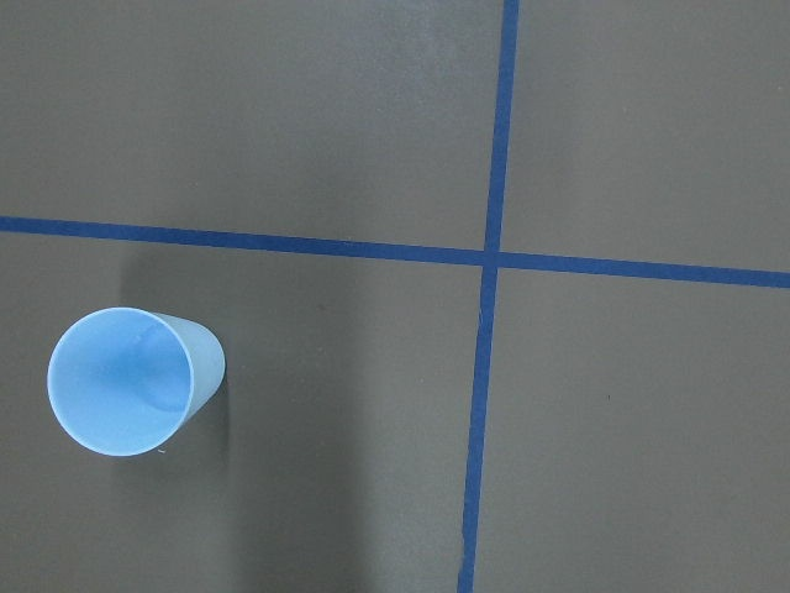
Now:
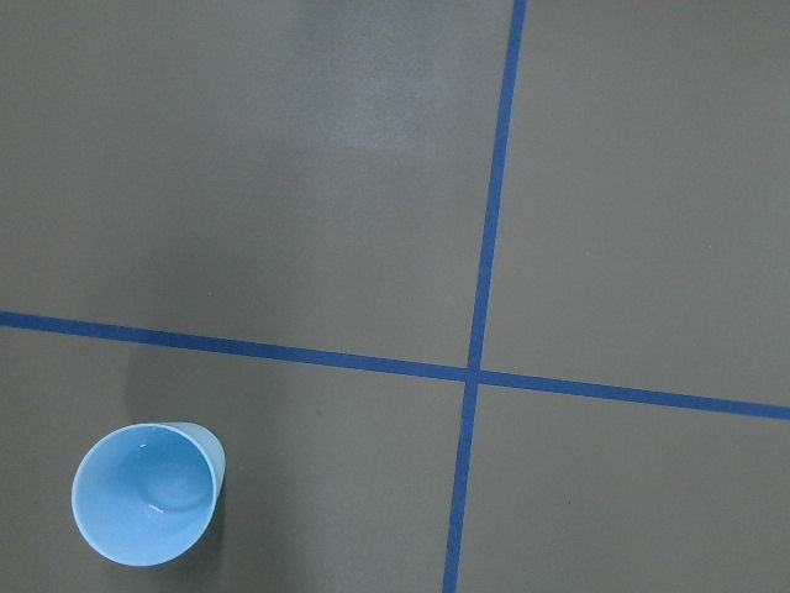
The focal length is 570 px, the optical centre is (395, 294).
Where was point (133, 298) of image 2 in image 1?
[120, 193]
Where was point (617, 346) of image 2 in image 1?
[667, 218]
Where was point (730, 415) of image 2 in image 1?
out of view
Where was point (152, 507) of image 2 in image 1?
[154, 406]
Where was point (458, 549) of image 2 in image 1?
[481, 448]
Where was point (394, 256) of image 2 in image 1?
[395, 128]
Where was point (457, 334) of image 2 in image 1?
[472, 213]
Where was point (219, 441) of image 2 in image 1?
[217, 340]
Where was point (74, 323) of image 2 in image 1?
[64, 222]
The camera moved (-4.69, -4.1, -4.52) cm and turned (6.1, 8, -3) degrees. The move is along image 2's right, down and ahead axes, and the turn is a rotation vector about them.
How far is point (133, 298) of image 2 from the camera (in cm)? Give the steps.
Match in image 1: (120, 193)
Lens distortion: small
Without the rotation = (120, 193) rotated by (-6.1, -8, 3) degrees = (24, 232)
Disparity in x = 24 - 133 = -109 px
Pixels from centre = 24 - 395 = -371 px
Depth = (focal length * move right - pixels from centre * move ahead) / disparity = (570 * (-4.69) - (-371) * (-4.52)) / (-109) = (-2673.3 - 1676.92) / (-109) = -4350.22 / (-109) = 39.9 cm
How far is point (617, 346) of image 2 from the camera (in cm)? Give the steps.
Match in image 1: (667, 218)
Lens distortion: small
Without the rotation = (667, 218) rotated by (-6.1, -8, 3) degrees = (575, 293)
Disparity in y = 293 - 346 = -53 px
Pixels from centre = 293 - 294 = -1 px
Depth = (focal length * move down - pixels from centre * move ahead) / disparity = (570 * (-4.1) - (-1) * (-4.52)) / (-53) = (-2337 - 4.52) / (-53) = -2341.52 / (-53) = 44.2 cm
